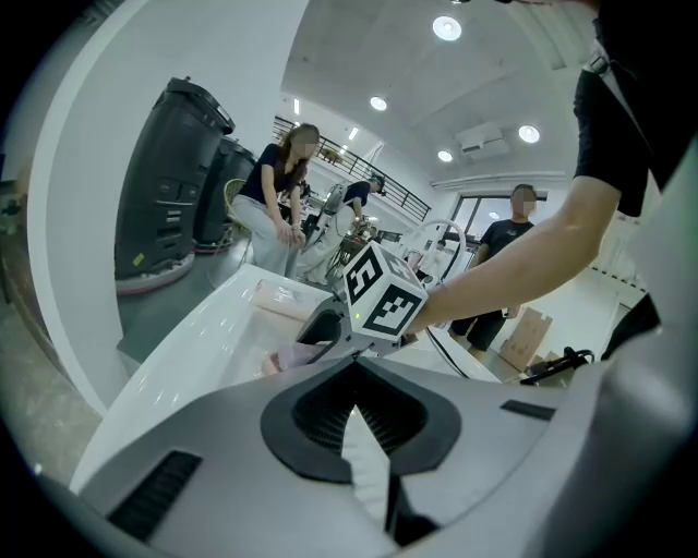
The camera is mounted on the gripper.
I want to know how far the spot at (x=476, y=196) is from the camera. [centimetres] 547.9
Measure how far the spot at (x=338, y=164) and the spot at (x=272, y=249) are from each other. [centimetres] 667.9
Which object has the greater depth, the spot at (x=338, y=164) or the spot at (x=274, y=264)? spot at (x=338, y=164)
